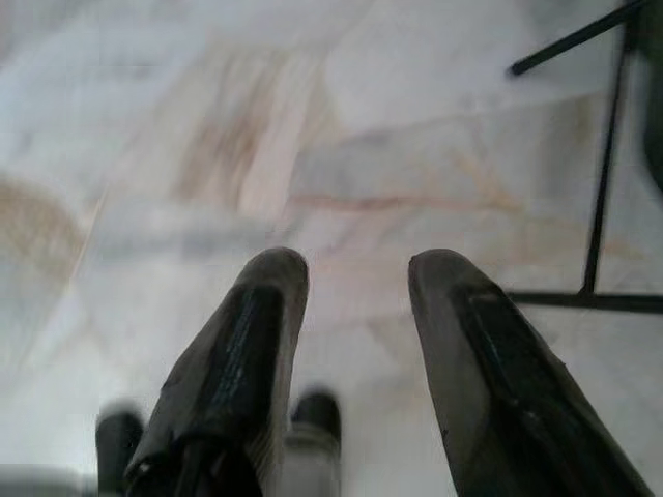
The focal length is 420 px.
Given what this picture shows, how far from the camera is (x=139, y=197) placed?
72.5 centimetres

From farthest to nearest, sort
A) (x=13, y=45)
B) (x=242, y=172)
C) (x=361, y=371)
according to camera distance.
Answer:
(x=13, y=45) > (x=242, y=172) > (x=361, y=371)

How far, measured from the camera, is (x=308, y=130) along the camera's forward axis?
0.749m

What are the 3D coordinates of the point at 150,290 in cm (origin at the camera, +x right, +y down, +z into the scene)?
(-29.5, 7.7, 68.0)

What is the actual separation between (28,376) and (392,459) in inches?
22.83

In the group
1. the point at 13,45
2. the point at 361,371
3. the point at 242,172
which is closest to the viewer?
the point at 361,371

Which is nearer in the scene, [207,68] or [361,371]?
[361,371]

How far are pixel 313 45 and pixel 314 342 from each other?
565mm

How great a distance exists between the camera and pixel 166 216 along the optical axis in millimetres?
713

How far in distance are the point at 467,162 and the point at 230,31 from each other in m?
0.528

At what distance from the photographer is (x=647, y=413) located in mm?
606

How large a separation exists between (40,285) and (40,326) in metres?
0.069

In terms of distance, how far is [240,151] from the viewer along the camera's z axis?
0.742m

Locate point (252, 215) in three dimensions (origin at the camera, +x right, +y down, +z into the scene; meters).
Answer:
(-0.133, -0.047, 0.707)

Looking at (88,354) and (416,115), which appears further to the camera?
(416,115)

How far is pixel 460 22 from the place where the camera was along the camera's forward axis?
0.838 meters

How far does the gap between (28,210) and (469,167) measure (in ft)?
2.581

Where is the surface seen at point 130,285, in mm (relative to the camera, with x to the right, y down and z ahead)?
(-331, 69, 684)

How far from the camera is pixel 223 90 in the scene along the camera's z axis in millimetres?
783

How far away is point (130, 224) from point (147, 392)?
0.921ft

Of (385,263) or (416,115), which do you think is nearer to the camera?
(385,263)

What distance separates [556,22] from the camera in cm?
83.9

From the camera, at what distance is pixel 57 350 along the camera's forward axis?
664 mm
